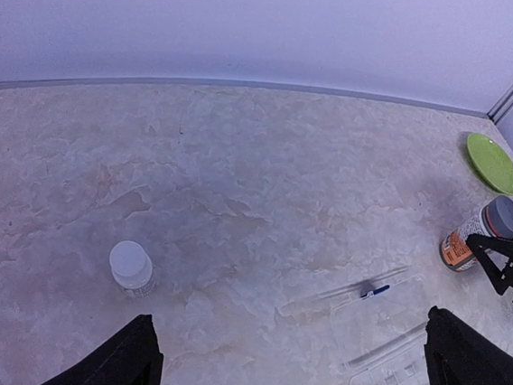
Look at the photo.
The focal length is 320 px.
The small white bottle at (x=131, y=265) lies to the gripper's left.
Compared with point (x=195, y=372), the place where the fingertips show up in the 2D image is higher.
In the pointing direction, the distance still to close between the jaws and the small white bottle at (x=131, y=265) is 9.5 centimetres.
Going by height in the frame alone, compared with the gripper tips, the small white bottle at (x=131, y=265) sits higher.
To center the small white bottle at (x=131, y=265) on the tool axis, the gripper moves 11.4 centimetres to the left and 6.2 centimetres down.
